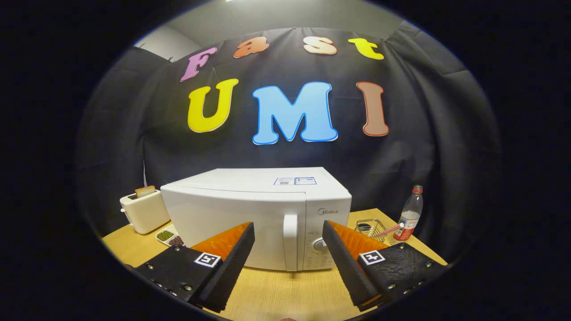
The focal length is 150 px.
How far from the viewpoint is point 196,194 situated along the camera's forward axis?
216 millimetres

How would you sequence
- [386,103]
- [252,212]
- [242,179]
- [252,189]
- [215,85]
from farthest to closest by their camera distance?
[215,85], [386,103], [242,179], [252,189], [252,212]

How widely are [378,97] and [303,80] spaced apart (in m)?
0.360

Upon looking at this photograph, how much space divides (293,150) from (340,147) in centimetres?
19.1

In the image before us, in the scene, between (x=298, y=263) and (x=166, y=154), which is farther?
(x=166, y=154)

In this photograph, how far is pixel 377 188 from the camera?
1.827 ft

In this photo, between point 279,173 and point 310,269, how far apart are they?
28.7 cm

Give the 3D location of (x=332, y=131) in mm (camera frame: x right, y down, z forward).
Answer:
(172, -161, 554)

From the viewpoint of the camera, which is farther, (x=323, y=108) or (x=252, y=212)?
(x=323, y=108)

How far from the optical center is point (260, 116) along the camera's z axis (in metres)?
0.582

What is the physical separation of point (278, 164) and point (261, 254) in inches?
16.69

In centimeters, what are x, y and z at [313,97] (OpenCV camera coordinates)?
(10.1, -32.9, 54.4)

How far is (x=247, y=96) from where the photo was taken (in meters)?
0.579

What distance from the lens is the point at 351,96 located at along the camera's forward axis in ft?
1.728

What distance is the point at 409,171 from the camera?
1.669 ft

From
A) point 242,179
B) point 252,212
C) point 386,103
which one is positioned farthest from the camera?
point 386,103

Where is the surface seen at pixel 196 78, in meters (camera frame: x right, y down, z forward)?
(-0.564, -0.605, 0.580)

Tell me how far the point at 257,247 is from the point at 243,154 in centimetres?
47.1

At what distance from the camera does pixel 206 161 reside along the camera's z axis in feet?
2.025

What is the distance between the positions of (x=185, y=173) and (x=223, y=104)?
1.454 ft

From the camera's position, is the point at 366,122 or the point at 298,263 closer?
the point at 298,263

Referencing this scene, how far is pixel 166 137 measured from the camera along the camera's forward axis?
1.963 ft

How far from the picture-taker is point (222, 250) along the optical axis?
0.084 meters
